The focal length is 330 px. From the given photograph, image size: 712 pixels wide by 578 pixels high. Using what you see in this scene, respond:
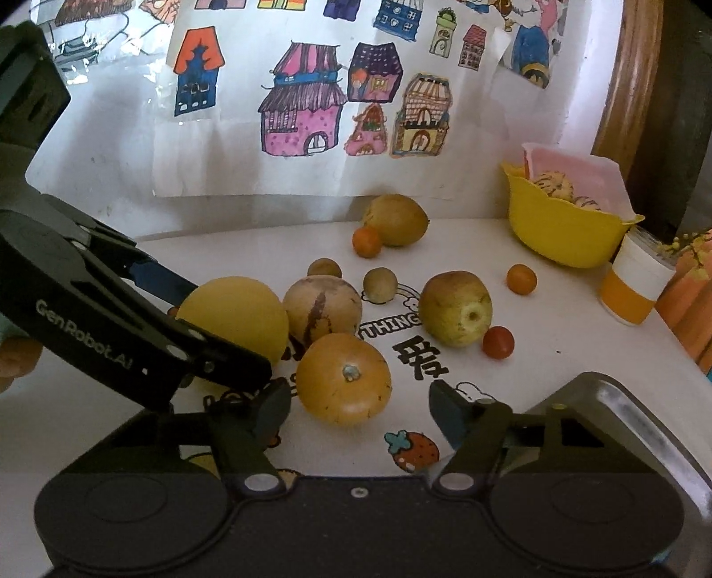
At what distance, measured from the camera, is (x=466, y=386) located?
0.673 feet

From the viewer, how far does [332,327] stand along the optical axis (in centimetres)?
18.9

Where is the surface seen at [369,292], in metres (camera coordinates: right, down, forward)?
(0.007, -0.011, 0.253)

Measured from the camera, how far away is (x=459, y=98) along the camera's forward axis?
12.73 inches

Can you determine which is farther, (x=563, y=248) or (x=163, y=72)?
(x=563, y=248)

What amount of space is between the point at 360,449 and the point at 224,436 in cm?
10.3

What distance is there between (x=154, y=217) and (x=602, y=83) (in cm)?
66.2

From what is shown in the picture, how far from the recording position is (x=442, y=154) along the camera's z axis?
363 millimetres

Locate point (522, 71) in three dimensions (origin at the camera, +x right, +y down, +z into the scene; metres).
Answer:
(0.225, -0.325, 0.332)

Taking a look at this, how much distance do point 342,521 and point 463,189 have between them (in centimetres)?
44.5

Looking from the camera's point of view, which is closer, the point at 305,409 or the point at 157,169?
the point at 305,409

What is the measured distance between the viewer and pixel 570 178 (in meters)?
0.34

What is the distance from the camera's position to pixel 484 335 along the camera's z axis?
23.2 centimetres

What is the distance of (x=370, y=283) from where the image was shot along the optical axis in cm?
25.1

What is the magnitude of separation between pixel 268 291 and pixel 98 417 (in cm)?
12.2

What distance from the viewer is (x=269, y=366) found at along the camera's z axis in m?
0.14

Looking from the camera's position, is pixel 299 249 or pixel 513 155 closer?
pixel 299 249
